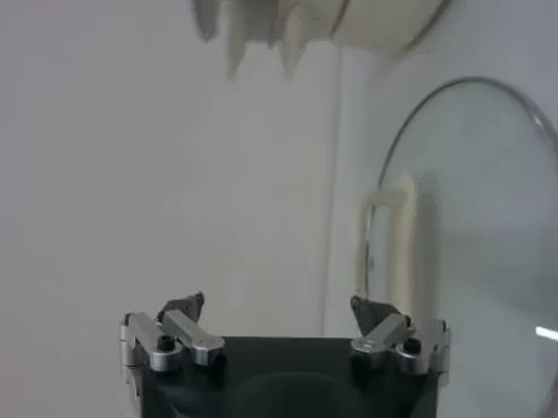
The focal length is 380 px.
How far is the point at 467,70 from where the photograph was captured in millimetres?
305

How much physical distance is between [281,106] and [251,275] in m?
0.315

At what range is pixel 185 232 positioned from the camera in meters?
0.665

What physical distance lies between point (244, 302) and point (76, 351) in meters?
0.305

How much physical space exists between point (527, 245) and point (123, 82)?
0.657 metres

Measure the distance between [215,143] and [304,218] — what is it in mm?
212

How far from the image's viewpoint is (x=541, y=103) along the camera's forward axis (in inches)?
9.29

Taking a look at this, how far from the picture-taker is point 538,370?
22.5cm

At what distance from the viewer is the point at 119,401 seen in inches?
25.19

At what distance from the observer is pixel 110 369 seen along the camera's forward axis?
64.0cm

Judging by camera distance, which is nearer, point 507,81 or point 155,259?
point 507,81

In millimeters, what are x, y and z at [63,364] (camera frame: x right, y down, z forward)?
(-376, 270, 630)

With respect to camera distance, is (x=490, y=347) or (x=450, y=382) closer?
(x=490, y=347)

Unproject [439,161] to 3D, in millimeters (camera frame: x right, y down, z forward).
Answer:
(144, -42, 342)

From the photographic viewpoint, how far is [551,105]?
0.750ft

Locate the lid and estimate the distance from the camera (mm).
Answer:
[479,239], 283 mm

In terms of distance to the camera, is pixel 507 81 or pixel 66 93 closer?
pixel 507 81

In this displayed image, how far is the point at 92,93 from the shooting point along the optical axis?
65.3cm
